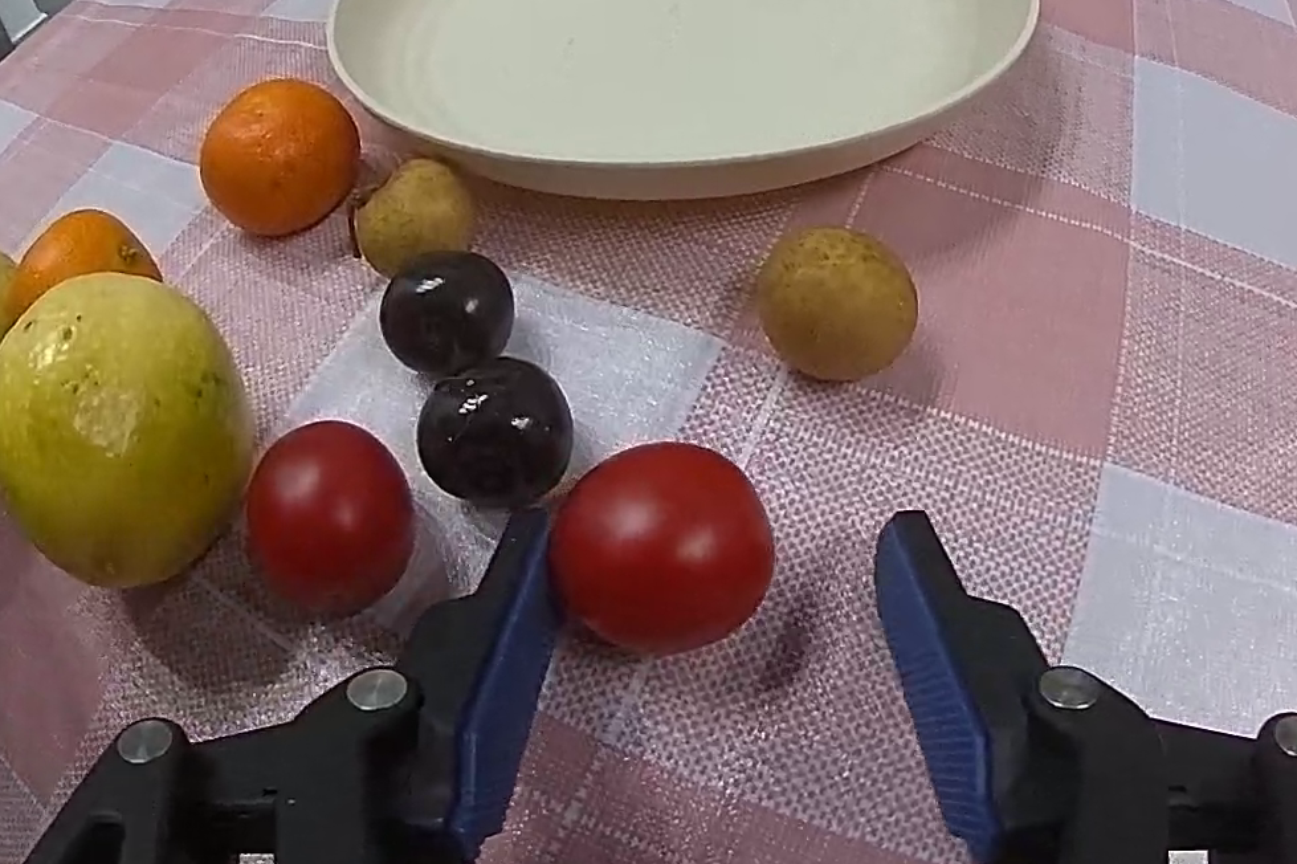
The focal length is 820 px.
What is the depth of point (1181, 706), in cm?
10.9
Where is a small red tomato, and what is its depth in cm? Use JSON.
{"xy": [663, 553], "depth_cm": 10.3}
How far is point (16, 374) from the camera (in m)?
0.091
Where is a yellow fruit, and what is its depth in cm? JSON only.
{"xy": [831, 289], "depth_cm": 13.4}
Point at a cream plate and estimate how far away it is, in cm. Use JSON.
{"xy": [684, 15], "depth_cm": 22.3}
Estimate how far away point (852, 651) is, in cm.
11.9
